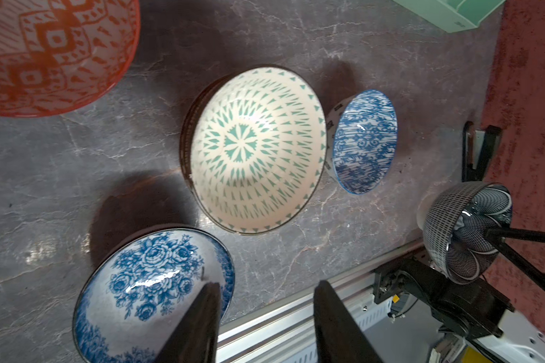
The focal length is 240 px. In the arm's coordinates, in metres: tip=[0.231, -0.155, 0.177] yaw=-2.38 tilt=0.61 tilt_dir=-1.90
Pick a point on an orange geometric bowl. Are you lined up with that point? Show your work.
Orange geometric bowl: at (27, 26)
Where the gripper would land if lowered vertically: (207, 219)
Error right in the picture ≈ -0.088 m
Error up in the picture ≈ 0.116 m
Picture right, in the arm's axes = (cos(yaw), sin(yaw)) = (cos(-2.38), sin(-2.38)) = (-0.724, -0.690)
Picture up, in the arm's axes = (-sin(yaw), cos(yaw)) = (0.690, -0.724)
Move = error right * picture right + error up * picture up = -0.088 * (-0.724, -0.690) + 0.116 * (0.690, -0.724) = (0.144, -0.023) m
Target = tip + move = (0.231, -0.155) + (0.144, -0.023) = (0.375, -0.178) m
Distance to move = sqrt(0.144^2 + (-0.023)^2) = 0.146 m
Lined up (within 0.02 m)? 0.146 >= 0.02, so no
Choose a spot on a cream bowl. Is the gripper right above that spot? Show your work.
Cream bowl: at (256, 150)
Where the gripper would land if lowered vertically: (207, 219)
Error right in the picture ≈ 0.065 m
Error up in the picture ≈ 0.031 m
Picture right, in the arm's axes = (cos(yaw), sin(yaw)) = (cos(-2.38), sin(-2.38)) = (-0.724, -0.690)
Picture up, in the arm's axes = (-sin(yaw), cos(yaw)) = (0.690, -0.724)
Move = error right * picture right + error up * picture up = 0.065 * (-0.724, -0.690) + 0.031 * (0.690, -0.724) = (-0.026, -0.067) m
Target = tip + move = (0.231, -0.155) + (-0.026, -0.067) = (0.205, -0.222) m
Distance to move = sqrt((-0.026)^2 + (-0.067)^2) = 0.072 m
Lined up (within 0.02 m)? 0.072 >= 0.02, so no
